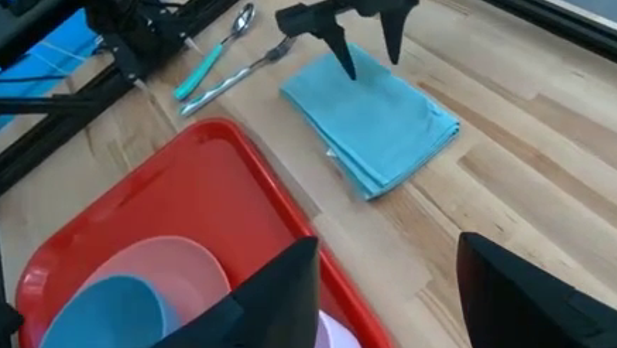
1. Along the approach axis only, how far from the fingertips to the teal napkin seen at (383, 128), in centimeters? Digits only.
39.6
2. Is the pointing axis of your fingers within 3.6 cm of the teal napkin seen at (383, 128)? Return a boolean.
false
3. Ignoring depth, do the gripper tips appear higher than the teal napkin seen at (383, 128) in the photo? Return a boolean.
false
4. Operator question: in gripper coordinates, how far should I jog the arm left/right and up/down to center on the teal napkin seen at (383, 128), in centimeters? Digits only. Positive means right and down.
(3.3, 7.5)
